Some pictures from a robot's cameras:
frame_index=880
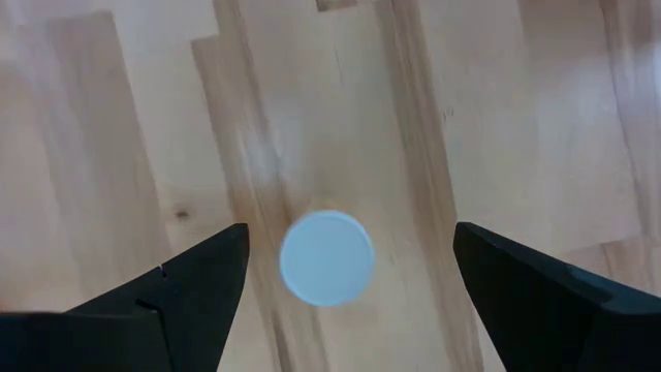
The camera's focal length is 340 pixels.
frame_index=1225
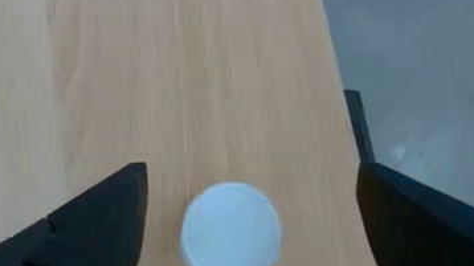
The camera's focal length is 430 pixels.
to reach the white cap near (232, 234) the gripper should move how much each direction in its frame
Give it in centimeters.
Left: 0.8 centimeters / down: 1.5 centimeters / back: 0.1 centimeters.
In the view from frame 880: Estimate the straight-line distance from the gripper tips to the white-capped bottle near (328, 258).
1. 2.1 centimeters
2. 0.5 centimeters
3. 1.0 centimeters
1
